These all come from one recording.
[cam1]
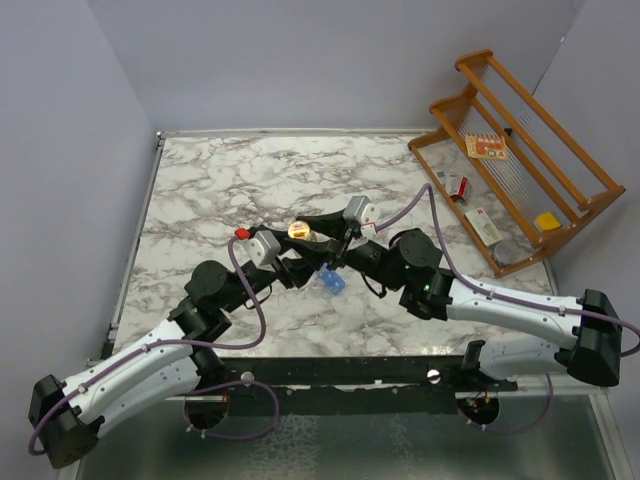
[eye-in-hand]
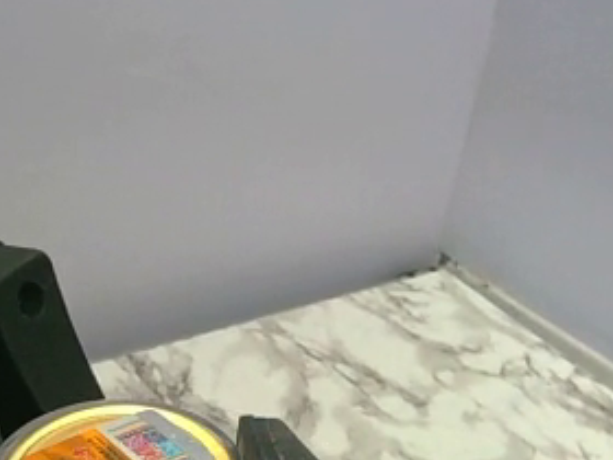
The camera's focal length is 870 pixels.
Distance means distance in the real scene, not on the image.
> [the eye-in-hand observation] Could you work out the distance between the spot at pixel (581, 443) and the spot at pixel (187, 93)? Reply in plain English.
The distance of the spot at pixel (581, 443) from the spot at pixel (187, 93) is about 16.4 inches.
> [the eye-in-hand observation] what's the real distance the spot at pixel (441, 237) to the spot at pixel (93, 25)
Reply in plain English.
A straight line from the spot at pixel (441, 237) to the spot at pixel (93, 25) would be 18.9 inches long.
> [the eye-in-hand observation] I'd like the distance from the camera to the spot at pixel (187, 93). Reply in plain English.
The depth at the spot at pixel (187, 93) is 27.6 inches.
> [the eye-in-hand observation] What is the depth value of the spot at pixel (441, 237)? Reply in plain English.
Looking through the camera, the spot at pixel (441, 237) is about 38.2 inches away.
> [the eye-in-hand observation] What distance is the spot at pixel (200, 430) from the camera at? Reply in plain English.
The spot at pixel (200, 430) appears at a camera distance of 5.4 inches.
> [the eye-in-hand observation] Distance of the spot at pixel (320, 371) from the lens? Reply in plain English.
Along the camera's viewing axis, the spot at pixel (320, 371) is 29.4 inches out.
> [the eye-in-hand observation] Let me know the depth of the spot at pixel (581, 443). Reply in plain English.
The range from the camera to the spot at pixel (581, 443) is 27.8 inches.
